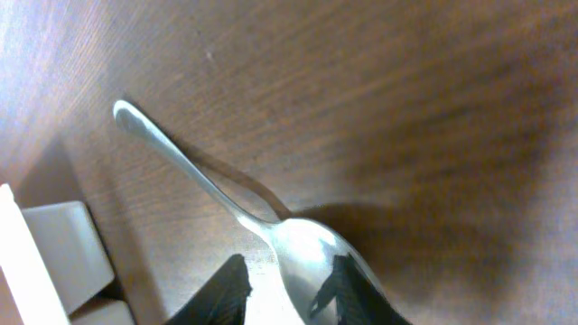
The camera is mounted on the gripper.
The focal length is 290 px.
Prompt: Seen from the camera, to align the gripper with the thin metal handle, should I move the thin metal handle left or right?
a: right b: left
Response: a

Prompt: In a left-right mirrored copy of this photo, which side shows the thin metal handle, right or left?
a: right b: left
Response: a

